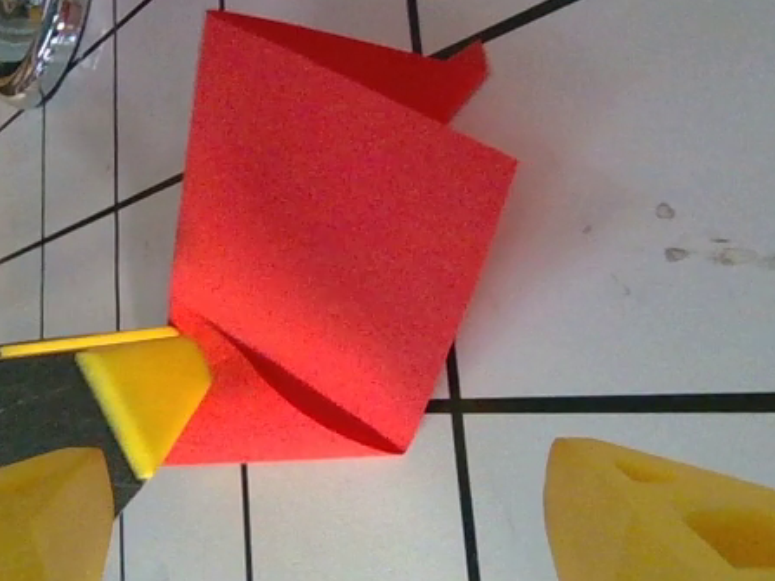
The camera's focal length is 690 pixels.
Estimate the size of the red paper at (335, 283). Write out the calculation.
True size: about 12.8 cm
Endpoints: (313, 457), (366, 44)
Apparent size = sqrt((366 - 313)^2 + (457 - 44)^2) = 416 px
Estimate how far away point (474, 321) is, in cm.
18.6
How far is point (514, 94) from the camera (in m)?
0.182
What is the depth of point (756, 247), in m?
0.137
